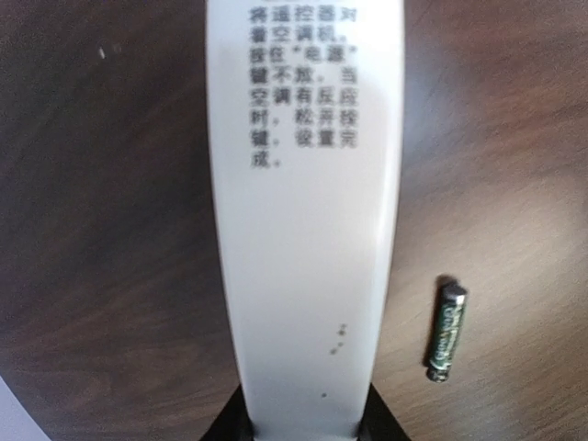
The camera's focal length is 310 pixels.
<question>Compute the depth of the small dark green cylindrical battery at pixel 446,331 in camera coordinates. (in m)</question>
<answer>0.109 m, roughly.</answer>
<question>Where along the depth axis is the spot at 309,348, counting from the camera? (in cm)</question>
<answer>5.8 cm from the camera.</answer>
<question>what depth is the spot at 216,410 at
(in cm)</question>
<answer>It's about 14.1 cm away.</answer>
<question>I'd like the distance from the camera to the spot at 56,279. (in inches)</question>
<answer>Depth: 5.2 in.</answer>
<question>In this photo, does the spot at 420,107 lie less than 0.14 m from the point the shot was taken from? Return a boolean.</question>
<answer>true</answer>
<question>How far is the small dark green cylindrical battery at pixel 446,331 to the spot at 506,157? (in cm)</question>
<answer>Around 7.1 cm.</answer>
